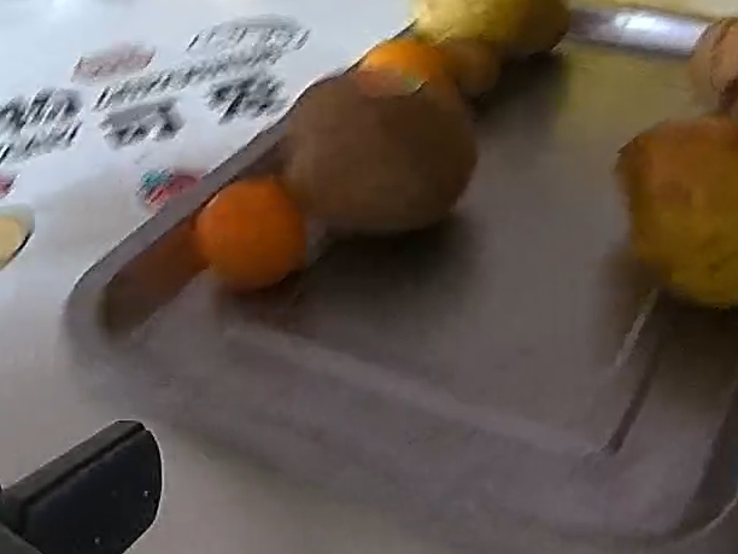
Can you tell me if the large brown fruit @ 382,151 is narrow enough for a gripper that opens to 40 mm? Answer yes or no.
No.
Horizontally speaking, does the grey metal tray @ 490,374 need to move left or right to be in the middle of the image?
Left.
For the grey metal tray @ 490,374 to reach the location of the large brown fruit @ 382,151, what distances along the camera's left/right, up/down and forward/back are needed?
Left: 31 mm, up: 63 mm, forward: 27 mm.
